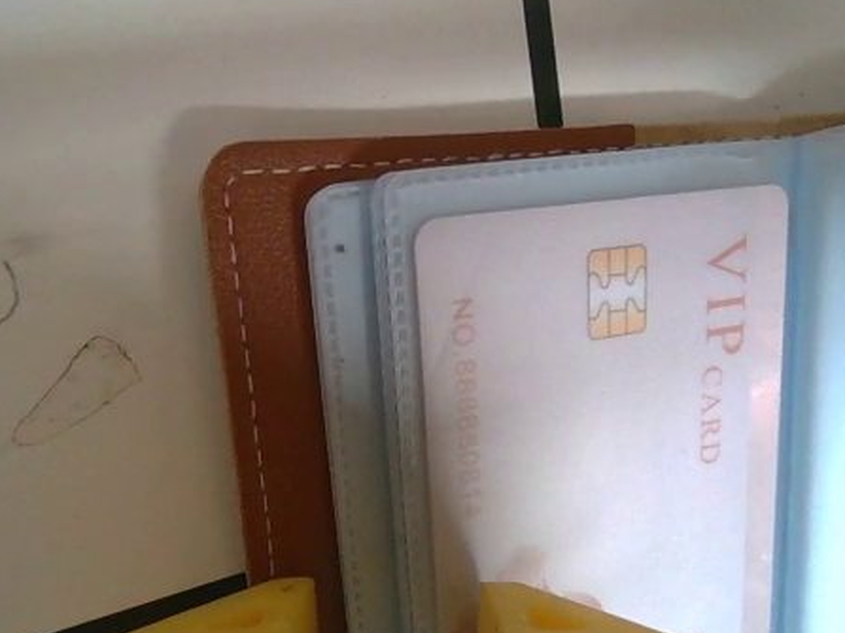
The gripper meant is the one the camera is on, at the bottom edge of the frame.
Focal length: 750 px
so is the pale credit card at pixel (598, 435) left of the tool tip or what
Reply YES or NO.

NO

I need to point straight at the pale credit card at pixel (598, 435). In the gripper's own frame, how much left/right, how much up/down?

Move the gripper 2.5 cm right and 2.0 cm up.

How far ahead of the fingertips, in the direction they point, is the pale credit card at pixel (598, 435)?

Something like 1.1 cm.

